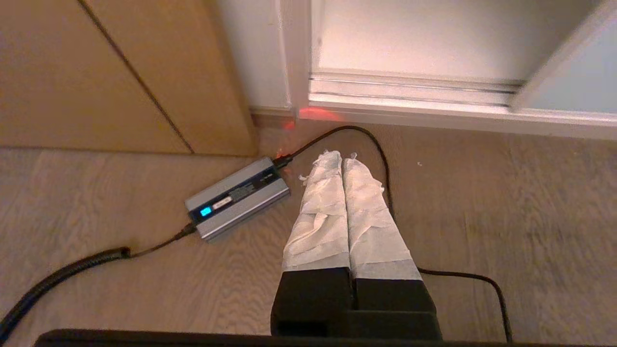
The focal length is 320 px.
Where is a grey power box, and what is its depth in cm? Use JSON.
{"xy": [221, 206], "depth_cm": 69.3}
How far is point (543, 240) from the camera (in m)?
0.715
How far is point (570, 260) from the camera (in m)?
0.697
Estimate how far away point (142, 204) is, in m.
0.756
